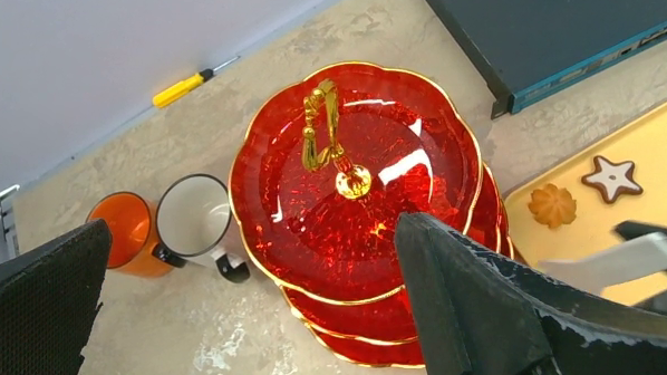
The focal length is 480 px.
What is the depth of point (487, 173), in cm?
37.1
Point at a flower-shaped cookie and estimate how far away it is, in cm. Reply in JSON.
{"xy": [552, 207], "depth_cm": 47.2}
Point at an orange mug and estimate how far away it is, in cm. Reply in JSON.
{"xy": [123, 209], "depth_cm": 55.5}
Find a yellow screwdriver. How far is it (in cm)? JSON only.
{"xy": [185, 86], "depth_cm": 69.5}
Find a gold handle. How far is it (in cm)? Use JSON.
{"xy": [353, 181], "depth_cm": 31.3}
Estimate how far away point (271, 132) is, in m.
0.346
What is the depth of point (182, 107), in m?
0.682
